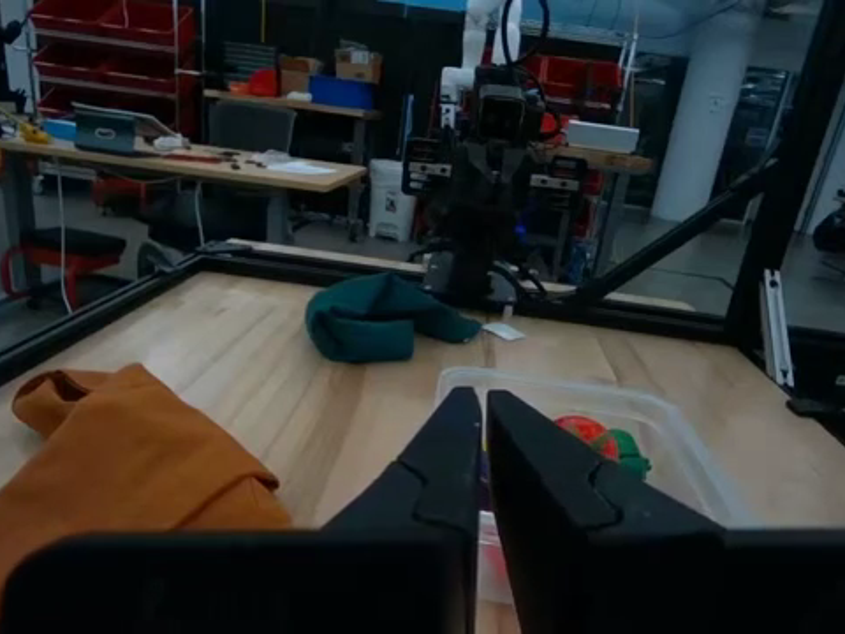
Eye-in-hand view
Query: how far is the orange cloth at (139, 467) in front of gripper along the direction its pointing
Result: roughly 19 centimeters
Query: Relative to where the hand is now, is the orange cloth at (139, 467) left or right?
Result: left
